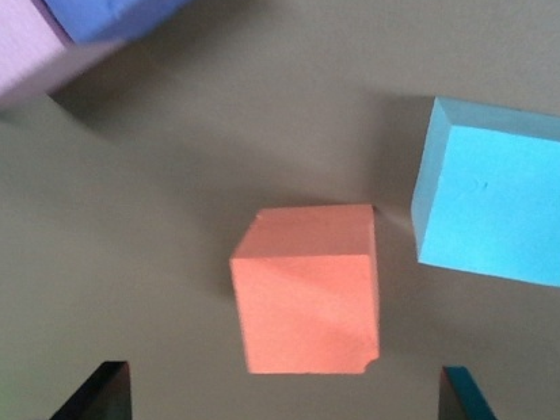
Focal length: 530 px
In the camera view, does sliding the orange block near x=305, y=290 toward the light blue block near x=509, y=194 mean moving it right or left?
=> Right.
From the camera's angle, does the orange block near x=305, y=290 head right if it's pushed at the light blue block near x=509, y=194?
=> Yes.
